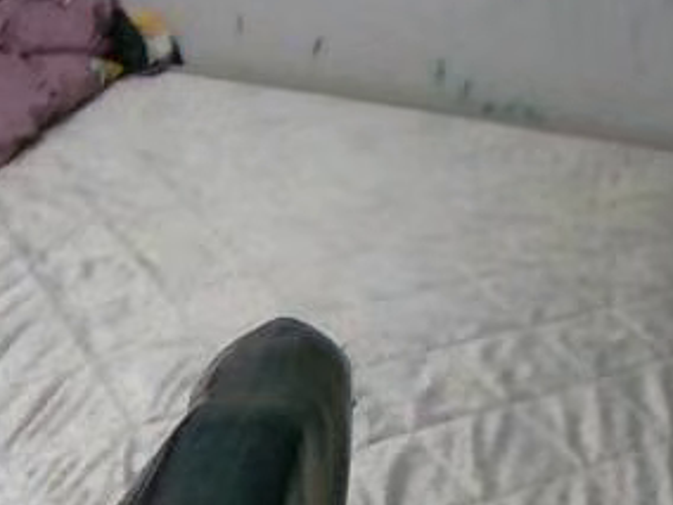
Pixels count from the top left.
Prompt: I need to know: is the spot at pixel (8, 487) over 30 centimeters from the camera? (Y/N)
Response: Y.

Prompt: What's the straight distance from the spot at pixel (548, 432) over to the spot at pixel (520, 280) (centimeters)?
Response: 24.0 centimeters.

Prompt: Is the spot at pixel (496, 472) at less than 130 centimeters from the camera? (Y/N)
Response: Y.

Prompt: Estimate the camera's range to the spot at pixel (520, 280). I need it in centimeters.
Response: 95.2 centimeters.

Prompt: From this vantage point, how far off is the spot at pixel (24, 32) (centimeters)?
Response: 140.5 centimeters.

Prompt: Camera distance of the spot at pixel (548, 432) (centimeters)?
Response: 74.1 centimeters.

